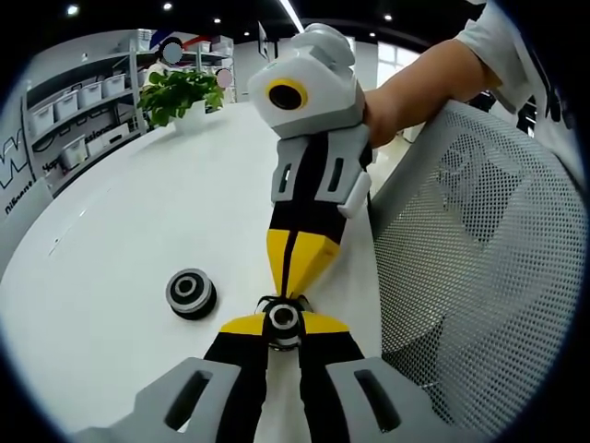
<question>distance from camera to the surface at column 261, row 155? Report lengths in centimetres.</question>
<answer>38.3 centimetres</answer>
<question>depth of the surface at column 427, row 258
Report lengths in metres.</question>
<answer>0.153 metres</answer>
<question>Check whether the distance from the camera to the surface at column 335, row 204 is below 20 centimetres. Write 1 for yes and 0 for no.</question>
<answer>1</answer>
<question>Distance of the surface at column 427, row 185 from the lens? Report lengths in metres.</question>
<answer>0.179 metres</answer>
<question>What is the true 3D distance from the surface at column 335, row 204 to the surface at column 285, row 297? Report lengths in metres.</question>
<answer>0.071 metres</answer>
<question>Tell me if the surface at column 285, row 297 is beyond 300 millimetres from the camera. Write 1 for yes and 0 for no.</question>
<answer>0</answer>
